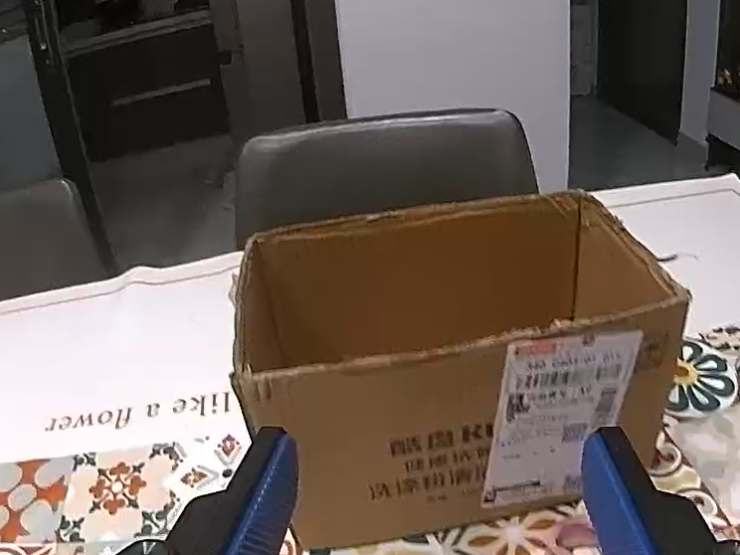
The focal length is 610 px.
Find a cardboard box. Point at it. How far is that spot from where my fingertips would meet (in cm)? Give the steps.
Where the fingertips would meet: pixel (438, 443), depth ≈ 13.1 cm
Cardboard box: pixel (377, 327), depth ≈ 43.2 cm
Ahead = object depth - fingertip depth = 43.2 - 13.1 = 30.1 cm
Right of the fingertips ≈ -4.4 cm
Down from the fingertips ≈ -0.4 cm
Distance = √(ahead² + right² + down²) = √(30.1² + (-4.4)² + (-0.4)²) = 30.4 cm
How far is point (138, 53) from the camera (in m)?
2.83
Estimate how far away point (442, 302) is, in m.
0.43
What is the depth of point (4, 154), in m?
1.41
